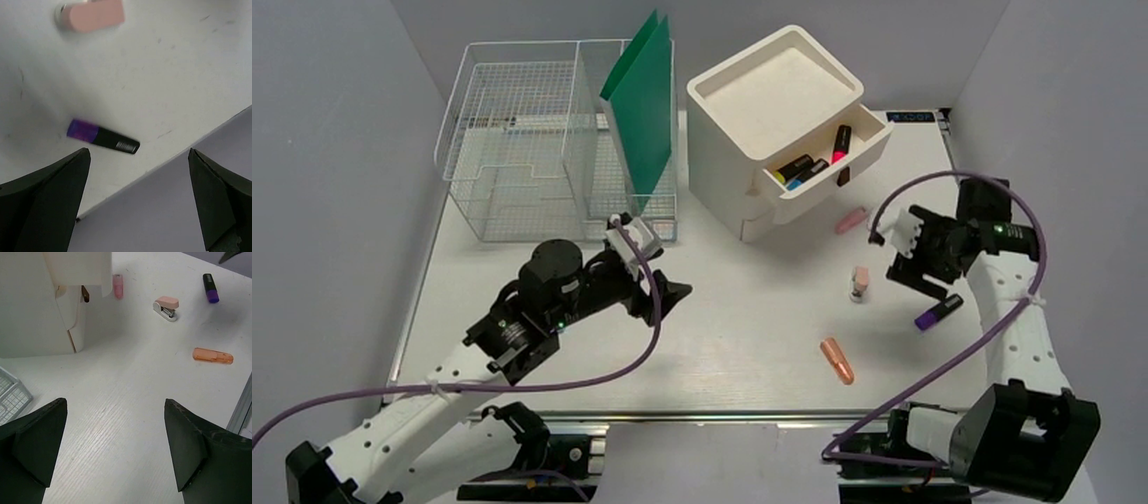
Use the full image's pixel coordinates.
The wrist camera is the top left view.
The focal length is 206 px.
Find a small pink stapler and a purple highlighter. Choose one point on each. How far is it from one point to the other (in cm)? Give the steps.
Small pink stapler: pixel (92, 14), depth ≈ 17.5 cm
Purple highlighter: pixel (103, 136), depth ≈ 27.3 cm
Offset across the image ≈ 10.8 cm
Depth offset = 27.3 - 17.5 = 9.8 cm
Total distance = √(offset across the image² + depth offset²) = √(10.8² + 9.8²) = 14.6 cm
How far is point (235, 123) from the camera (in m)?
0.414
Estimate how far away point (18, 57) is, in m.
0.206
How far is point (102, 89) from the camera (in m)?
0.258
